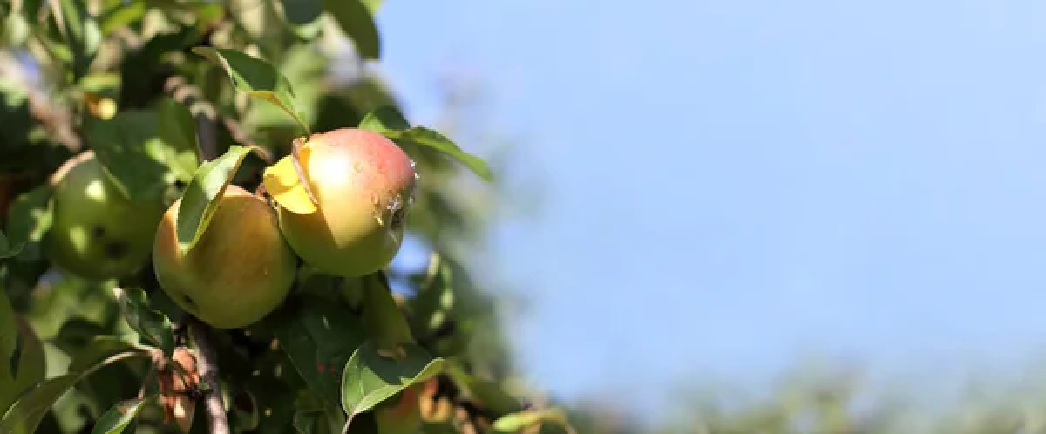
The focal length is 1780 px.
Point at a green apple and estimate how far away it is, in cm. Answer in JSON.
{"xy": [351, 203], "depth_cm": 83.6}
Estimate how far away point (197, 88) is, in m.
1.07
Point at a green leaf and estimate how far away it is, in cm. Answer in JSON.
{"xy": [421, 138], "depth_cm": 88.5}
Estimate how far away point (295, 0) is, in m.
1.03
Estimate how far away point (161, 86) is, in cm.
107.8
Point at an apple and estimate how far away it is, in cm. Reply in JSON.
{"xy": [227, 262], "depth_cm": 85.3}
